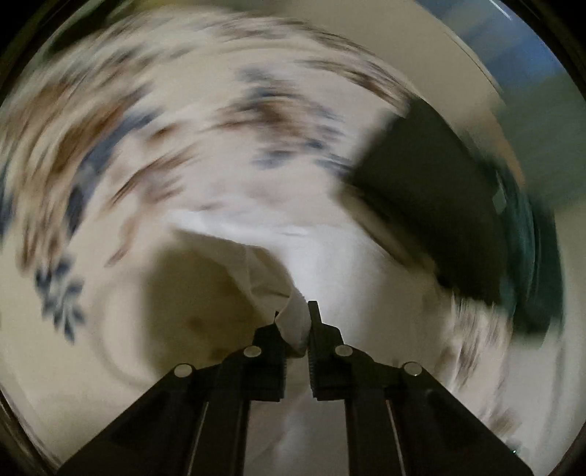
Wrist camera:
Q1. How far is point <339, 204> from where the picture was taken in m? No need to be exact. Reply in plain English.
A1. From where the picture was taken, point <339, 204> is about 0.27 m away.

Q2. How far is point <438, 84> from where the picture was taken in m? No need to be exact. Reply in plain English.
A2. From where the picture was taken, point <438, 84> is about 0.91 m away.

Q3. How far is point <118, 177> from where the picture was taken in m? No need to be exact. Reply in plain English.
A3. From where the picture was taken, point <118, 177> is about 0.15 m away.

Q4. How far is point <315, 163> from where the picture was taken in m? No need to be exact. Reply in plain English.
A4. From where the picture was taken, point <315, 163> is about 0.28 m away.

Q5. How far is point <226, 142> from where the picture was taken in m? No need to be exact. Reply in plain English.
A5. From where the picture was taken, point <226, 142> is about 0.22 m away.

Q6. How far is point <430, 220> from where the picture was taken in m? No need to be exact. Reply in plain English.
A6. From where the picture was taken, point <430, 220> is about 0.24 m away.

